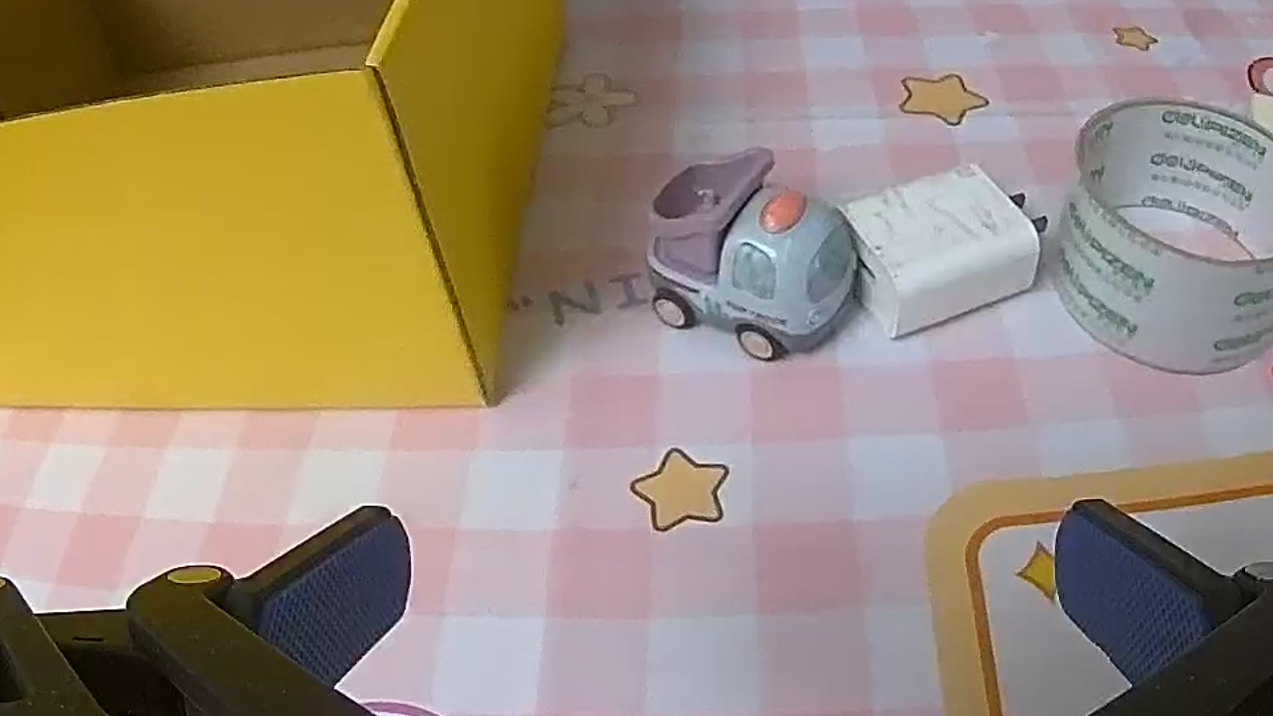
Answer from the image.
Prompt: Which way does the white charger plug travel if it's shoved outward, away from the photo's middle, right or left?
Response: right

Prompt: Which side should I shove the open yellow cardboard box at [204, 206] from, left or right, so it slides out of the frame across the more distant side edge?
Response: left

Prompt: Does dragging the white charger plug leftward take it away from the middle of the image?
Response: no

